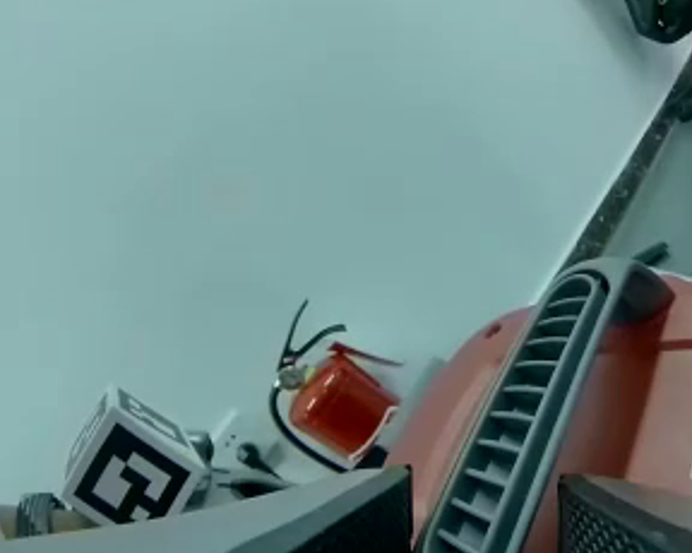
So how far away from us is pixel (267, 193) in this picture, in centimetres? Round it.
63 centimetres
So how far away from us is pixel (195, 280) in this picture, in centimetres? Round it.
59 centimetres
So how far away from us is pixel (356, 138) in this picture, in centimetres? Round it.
67 centimetres
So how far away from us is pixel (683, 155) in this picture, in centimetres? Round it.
79 centimetres
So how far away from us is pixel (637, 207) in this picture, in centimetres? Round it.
82 centimetres
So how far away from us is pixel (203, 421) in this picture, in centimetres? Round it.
58 centimetres
